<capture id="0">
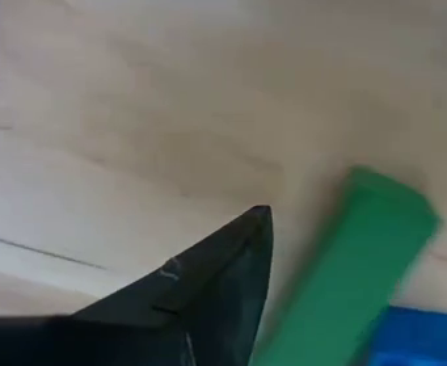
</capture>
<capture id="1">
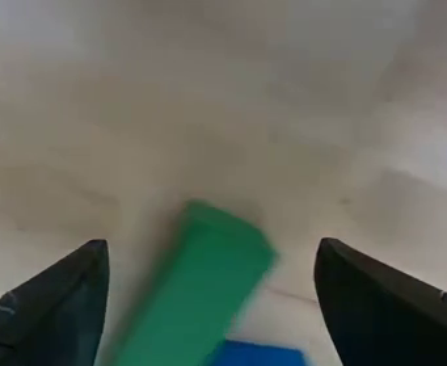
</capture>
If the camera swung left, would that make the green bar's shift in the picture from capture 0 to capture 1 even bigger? No
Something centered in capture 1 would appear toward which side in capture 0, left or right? Right
